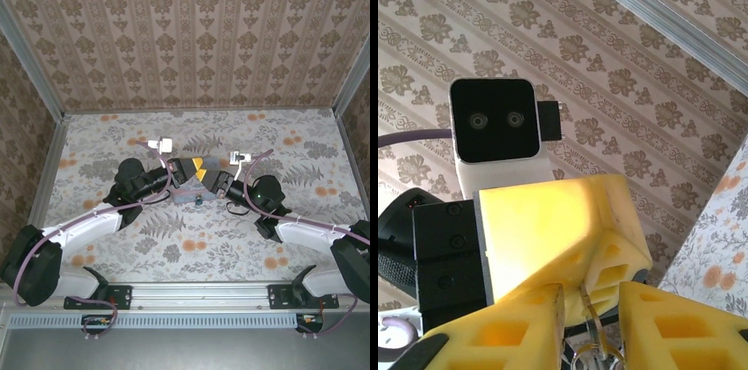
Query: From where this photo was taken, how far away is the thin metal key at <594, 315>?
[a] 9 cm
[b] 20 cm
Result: [a]
